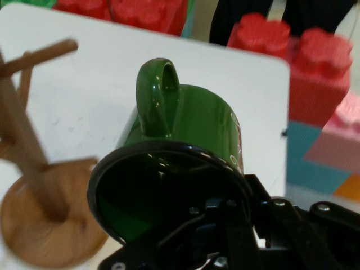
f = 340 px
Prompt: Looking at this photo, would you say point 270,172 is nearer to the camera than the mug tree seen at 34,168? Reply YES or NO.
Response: NO.

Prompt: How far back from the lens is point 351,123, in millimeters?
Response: 920

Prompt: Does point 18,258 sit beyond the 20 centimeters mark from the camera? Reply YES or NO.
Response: YES.

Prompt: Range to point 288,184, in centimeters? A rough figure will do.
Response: 116

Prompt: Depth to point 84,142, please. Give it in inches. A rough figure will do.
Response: 22

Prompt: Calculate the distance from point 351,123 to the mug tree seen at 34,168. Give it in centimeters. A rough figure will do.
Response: 83

